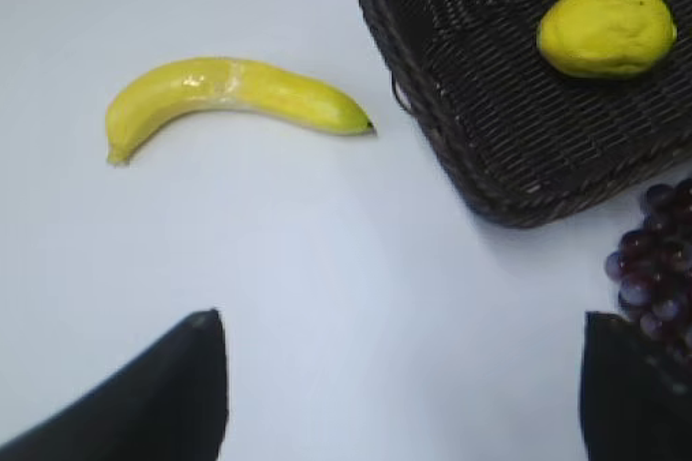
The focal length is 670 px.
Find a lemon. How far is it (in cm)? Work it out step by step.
Pixel: (608, 32)
Endpoints: (537, 31), (676, 31)
Size in the image = 676 - 537 = 139 px
Real size ~ 8.8 cm
Depth = focal length * real size / size in the image = 670 * 8.8 / 139 = 42.4 cm
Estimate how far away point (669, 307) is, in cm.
38.1
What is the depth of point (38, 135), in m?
0.51
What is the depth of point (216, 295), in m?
0.46
